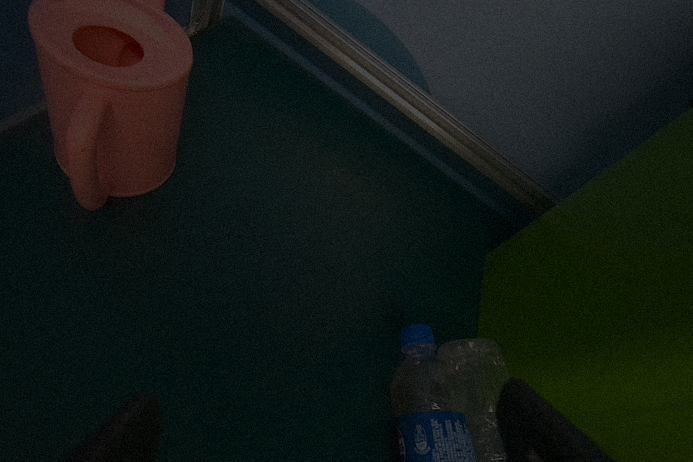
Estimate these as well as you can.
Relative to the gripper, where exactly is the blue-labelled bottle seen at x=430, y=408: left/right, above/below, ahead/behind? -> right: 8.6 cm, down: 16.5 cm and forward: 10.4 cm
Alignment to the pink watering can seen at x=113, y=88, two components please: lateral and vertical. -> left: 12.8 cm and up: 5.4 cm
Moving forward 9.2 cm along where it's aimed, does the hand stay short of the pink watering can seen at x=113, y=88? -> yes
